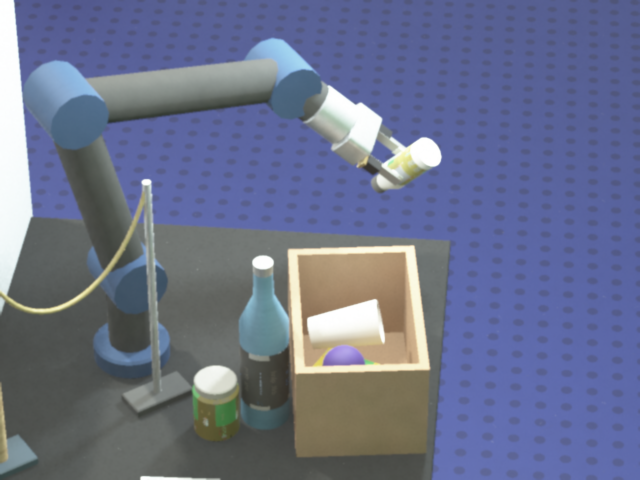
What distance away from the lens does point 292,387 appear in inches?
150.09

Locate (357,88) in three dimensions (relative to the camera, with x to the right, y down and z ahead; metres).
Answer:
(0.088, -0.357, 5.687)

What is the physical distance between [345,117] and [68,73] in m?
0.54

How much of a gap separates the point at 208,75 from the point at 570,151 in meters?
1.92

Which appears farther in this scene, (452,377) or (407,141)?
(407,141)

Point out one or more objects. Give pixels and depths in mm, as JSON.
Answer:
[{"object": "bottle", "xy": [409, 164], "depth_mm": 3925}, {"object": "jar", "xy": [216, 403], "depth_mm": 3677}]

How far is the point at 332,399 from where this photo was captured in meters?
3.63

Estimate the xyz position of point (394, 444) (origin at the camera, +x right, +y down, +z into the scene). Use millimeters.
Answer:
(114, 313, 3697)

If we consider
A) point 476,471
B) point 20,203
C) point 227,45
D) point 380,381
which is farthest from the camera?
point 227,45

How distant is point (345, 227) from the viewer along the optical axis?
207.11 inches

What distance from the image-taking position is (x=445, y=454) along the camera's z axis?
15.379 feet

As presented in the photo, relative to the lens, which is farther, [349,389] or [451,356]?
[451,356]

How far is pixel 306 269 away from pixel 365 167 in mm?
206

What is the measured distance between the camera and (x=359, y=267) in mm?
3848

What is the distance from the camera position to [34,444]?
372.5 centimetres

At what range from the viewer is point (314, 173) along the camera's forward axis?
541.8 cm

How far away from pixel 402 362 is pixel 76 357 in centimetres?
52.5

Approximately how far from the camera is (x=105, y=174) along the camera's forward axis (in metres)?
3.61
